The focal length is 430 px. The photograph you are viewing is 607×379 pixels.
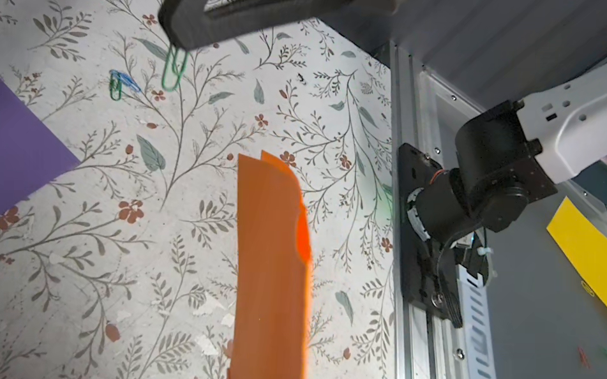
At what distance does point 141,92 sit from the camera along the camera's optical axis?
1.179ft

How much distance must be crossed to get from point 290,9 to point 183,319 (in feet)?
0.673

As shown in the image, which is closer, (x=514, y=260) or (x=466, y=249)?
(x=466, y=249)

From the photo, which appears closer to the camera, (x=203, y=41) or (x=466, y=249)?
(x=203, y=41)

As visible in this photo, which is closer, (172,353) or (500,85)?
(172,353)

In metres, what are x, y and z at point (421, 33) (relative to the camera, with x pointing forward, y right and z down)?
(0.665, 0.184, -0.229)

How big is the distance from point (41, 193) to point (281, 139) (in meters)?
0.220

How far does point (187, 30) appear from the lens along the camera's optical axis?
16.4 centimetres

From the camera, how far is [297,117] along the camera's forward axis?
46.0 centimetres

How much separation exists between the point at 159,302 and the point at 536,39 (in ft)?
2.107

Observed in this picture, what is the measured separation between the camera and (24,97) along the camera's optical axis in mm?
299

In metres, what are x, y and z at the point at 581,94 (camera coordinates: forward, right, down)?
(0.367, 0.234, -0.076)

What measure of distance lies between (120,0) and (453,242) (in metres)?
0.409

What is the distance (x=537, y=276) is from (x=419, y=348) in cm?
26.7

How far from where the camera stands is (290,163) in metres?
0.421

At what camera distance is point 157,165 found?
335 mm

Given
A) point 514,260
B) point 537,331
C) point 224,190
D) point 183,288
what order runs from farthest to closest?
point 514,260, point 537,331, point 224,190, point 183,288

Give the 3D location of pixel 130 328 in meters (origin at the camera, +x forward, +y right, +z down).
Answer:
(0.273, -0.109, 0.081)

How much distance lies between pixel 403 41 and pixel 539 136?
0.353 meters

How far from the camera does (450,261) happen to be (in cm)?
47.8

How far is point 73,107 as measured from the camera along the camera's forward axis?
0.317 m

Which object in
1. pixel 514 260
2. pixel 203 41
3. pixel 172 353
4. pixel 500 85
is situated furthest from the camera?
pixel 500 85

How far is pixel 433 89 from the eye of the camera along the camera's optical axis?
0.679m
